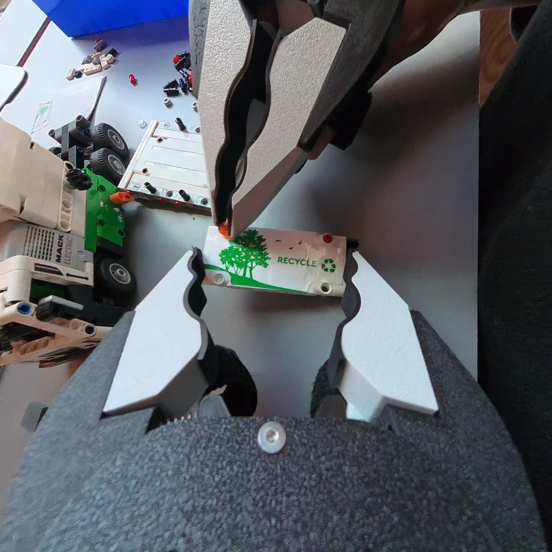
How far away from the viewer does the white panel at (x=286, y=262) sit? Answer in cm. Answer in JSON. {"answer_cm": 14.1}
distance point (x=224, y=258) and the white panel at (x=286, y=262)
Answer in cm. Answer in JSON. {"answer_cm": 3.8}
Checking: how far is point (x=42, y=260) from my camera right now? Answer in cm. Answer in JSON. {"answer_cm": 12.3}
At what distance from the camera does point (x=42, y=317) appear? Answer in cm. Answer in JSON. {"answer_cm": 11.3}
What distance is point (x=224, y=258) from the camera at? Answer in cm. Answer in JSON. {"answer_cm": 14.4}
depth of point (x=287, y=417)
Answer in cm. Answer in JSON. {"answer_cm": 13.3}
